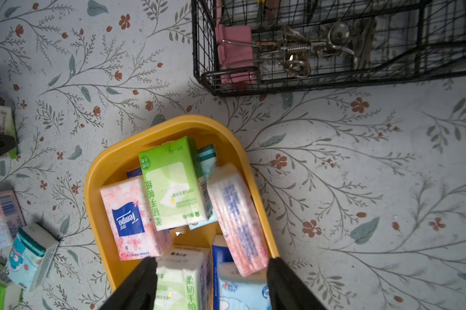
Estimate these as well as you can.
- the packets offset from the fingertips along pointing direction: 3 inches.
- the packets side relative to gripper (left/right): Left.
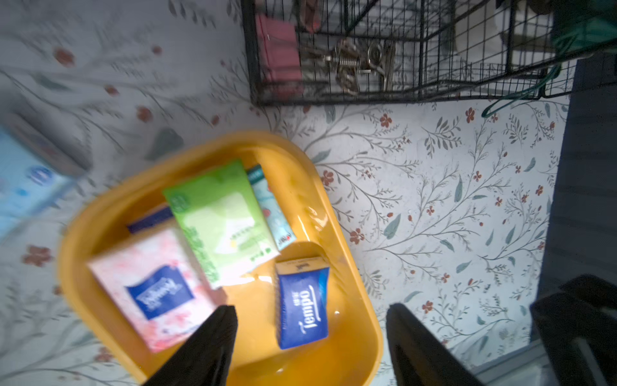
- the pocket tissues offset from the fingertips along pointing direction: 2 inches.
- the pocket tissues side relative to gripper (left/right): Left.
